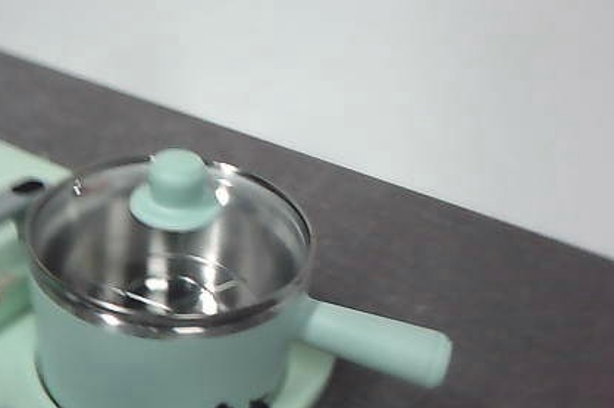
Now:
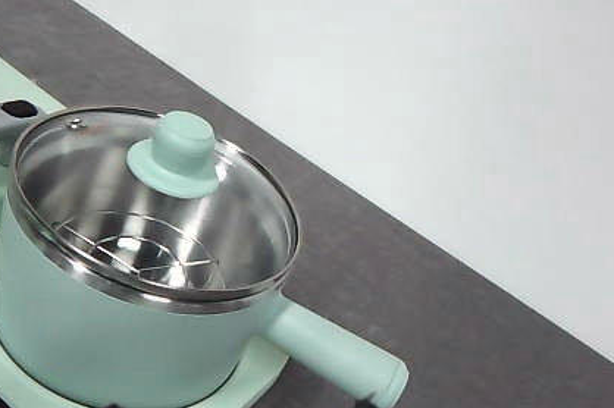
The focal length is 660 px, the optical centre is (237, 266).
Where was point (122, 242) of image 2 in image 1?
[150, 285]
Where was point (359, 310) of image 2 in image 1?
[401, 294]
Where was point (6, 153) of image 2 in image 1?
[22, 230]
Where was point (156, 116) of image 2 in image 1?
[148, 160]
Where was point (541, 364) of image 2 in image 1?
[602, 303]
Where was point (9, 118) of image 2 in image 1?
[19, 197]
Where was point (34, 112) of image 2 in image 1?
[41, 185]
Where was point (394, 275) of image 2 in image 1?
[430, 251]
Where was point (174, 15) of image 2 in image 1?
[160, 60]
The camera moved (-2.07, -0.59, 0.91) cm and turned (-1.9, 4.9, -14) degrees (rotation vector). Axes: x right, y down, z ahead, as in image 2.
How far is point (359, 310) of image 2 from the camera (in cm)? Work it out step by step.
Match in image 1: (401, 294)
Lens distortion: small
Corrected for the turn = (401, 294) rotated by (1.9, -4.9, 14) degrees = (334, 303)
Shift in x = 334 - 359 = -25 px
Pixels from centre = 334 - 237 = 97 px
Depth = (focal length * move right - pixels from centre * move ahead) / shift = (660 * (-2.07) - 97 * 0.91) / (-25) = (-1366.2 - 88.27) / (-25) = -1454.47 / (-25) = 58.2 cm
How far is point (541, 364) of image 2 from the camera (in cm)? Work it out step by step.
Match in image 1: (602, 303)
Lens distortion: small
Corrected for the turn = (602, 303) rotated by (1.9, -4.9, 14) degrees = (515, 357)
Shift in x = 515 - 541 = -26 px
Pixels from centre = 515 - 237 = 278 px
Depth = (focal length * move right - pixels from centre * move ahead) / shift = (660 * (-2.07) - 278 * 0.91) / (-26) = (-1366.2 - 252.98) / (-26) = -1619.18 / (-26) = 62.3 cm
